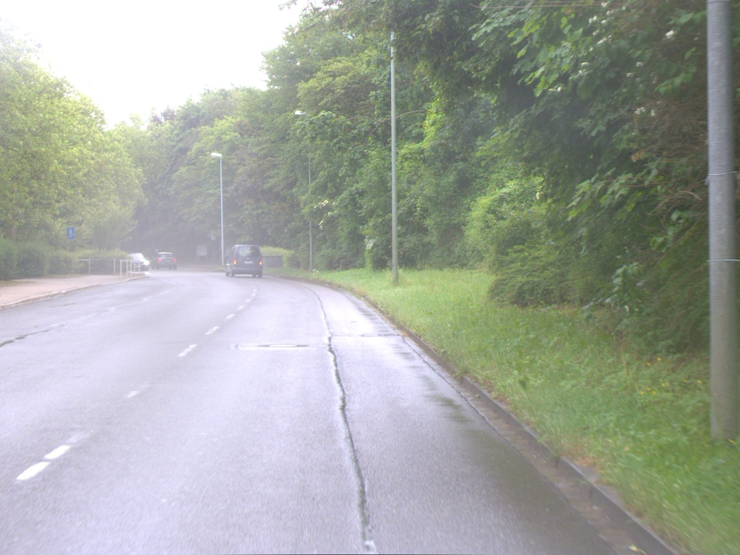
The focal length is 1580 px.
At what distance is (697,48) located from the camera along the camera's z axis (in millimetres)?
12116

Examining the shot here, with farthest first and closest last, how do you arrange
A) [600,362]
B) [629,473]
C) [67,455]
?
[600,362] → [67,455] → [629,473]

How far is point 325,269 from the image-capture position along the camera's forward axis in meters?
78.7

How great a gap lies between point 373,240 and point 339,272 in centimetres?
581

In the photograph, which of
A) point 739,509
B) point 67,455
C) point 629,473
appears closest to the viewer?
point 739,509

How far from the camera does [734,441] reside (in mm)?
9602

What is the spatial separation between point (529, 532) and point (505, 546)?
37cm

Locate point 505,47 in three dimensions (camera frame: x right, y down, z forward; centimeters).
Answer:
(145, -245, 1699)

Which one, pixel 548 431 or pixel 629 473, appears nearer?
pixel 629 473

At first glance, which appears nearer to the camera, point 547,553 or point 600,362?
point 547,553

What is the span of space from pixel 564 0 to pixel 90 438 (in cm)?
537

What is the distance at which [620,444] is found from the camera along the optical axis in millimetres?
10542

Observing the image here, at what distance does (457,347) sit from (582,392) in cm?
723

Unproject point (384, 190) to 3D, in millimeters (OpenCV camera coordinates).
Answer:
(701, -4144, 76331)

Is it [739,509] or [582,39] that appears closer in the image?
[739,509]

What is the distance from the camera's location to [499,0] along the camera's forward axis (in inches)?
696

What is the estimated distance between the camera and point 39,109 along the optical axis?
61.6m

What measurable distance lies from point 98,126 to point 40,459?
6552cm

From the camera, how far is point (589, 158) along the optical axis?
20984 mm

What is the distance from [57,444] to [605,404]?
4.20 metres

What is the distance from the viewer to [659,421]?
36.2 feet

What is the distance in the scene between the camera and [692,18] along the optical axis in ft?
36.9

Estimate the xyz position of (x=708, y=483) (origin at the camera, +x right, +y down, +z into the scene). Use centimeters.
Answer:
(177, 107, 831)
